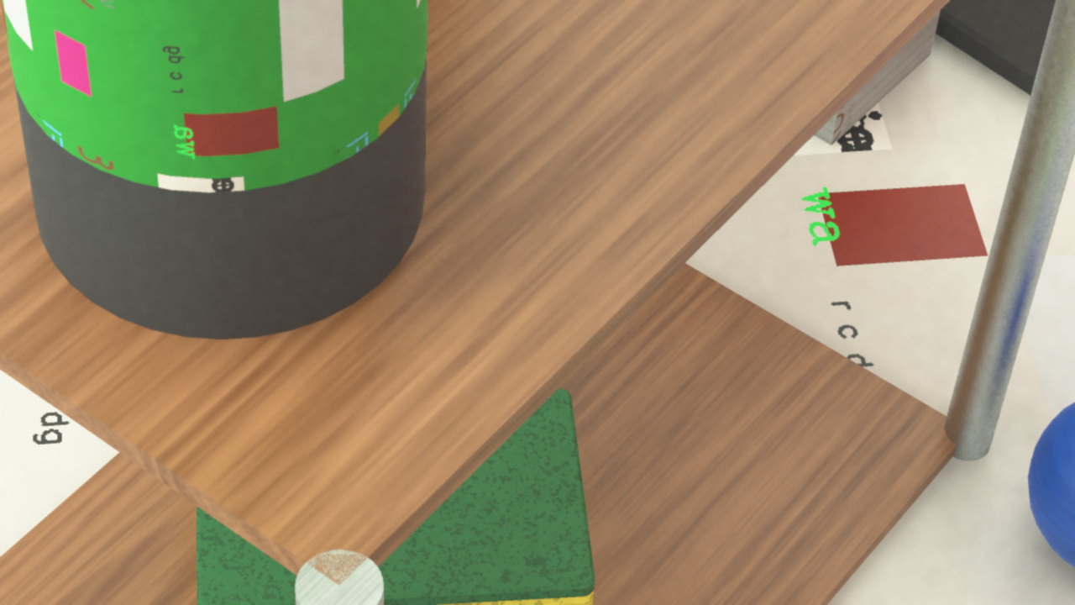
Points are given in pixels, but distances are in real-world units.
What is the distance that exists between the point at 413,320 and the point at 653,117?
7.3 cm

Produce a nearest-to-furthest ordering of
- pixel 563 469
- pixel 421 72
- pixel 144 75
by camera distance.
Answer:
pixel 144 75 → pixel 421 72 → pixel 563 469

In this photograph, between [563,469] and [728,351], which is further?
[728,351]

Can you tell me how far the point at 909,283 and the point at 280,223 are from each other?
15.94 inches

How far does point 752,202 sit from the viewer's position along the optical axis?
33.12 inches

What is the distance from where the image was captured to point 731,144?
0.511 metres

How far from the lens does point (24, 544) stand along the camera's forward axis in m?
0.732

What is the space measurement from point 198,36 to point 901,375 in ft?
1.386

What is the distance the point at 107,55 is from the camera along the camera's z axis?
1.381ft

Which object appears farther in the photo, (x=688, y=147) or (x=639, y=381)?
(x=639, y=381)

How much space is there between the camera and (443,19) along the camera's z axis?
532mm

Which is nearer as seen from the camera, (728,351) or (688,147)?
(688,147)

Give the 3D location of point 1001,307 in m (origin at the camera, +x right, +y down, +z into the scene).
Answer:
(0.132, 0.002, 0.721)

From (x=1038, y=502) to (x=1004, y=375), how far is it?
40mm

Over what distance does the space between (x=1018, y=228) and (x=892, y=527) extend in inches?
4.29

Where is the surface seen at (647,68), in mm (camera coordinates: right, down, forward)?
(23, -48, 525)

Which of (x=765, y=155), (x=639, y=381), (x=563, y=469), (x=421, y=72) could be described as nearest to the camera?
(x=421, y=72)

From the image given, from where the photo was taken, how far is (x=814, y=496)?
2.478ft

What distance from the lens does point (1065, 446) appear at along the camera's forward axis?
72.0 cm

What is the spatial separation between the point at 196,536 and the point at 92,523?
0.030 meters

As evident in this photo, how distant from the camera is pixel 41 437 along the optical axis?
30.12 inches

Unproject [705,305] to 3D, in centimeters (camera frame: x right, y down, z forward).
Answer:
(5.3, 0.1, 80.3)

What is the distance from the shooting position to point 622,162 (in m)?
0.506
